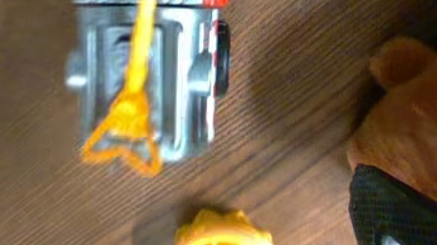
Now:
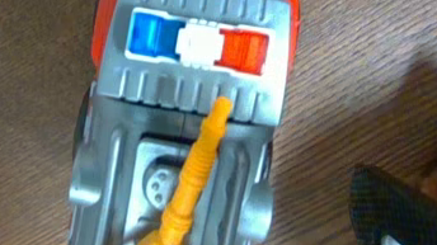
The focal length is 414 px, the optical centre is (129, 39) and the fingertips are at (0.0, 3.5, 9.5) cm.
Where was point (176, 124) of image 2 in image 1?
[131, 14]
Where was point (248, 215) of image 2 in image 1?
[195, 73]
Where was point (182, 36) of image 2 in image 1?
out of view
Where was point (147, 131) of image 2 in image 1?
[112, 23]
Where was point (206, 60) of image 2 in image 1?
out of view
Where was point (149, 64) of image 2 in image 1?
out of view
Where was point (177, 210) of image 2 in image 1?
[135, 67]
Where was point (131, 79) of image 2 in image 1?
out of view
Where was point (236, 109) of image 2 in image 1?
out of view
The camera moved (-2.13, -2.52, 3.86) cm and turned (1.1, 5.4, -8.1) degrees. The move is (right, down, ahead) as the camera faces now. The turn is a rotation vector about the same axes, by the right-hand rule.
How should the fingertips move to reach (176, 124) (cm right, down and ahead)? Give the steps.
Same point in image 1: (131, 14)
Lens distortion: small
With the camera's turn undone = (131, 14) rotated by (-1.1, -5.4, 8.1) degrees = (95, 20)
Parallax in y = 20 - 124 = -104 px
Pixels from centre = 20 - 39 = -19 px
Depth = (focal length · move down - pixels from centre · move ahead) / parallax = (414 · (-2.52) - (-19) · 3.86) / (-104) = (-1043.28 - (-73.34)) / (-104) = -969.94 / (-104) = 9.3 cm
Right of the camera = (x - centre x) · depth / focal length = (176 - 129) · 9.3 / 414 = 1.1 cm
Down from the camera = (y - centre y) · depth / focal length = (124 - 39) · 9.3 / 414 = 1.9 cm
Offset = (right, down, depth) - fingertips = (1.1, 1.9, 9.3) - (0.0, 3.5, 9.5) = (1.1, -1.6, -0.2) cm
Is that point where the fingertips would close? maybe
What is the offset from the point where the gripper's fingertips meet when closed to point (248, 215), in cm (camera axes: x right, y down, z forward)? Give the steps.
Same point in image 1: (195, 73)
Lens distortion: small
With the camera's turn undone = (195, 73) rotated by (-1.1, -5.4, 8.1) degrees = (150, 87)
Parallax in y = 87 - 215 = -128 px
Pixels from centre = 87 - 39 = 48 px
Depth = (focal length · move down - pixels from centre · move ahead) / parallax = (414 · (-2.52) - 48 · 3.86) / (-128) = (-1043.28 - 185.28) / (-128) = -1228.56 / (-128) = 9.6 cm
Right of the camera = (x - centre x) · depth / focal length = (248 - 129) · 9.6 / 414 = 2.8 cm
Down from the camera = (y - centre y) · depth / focal length = (215 - 39) · 9.6 / 414 = 4.1 cm
Offset = (right, down, depth) - fingertips = (2.8, 4.1, 9.6) - (0.0, 3.5, 9.5) = (2.8, 0.6, 0.1) cm
Is that point where the fingertips would close? maybe
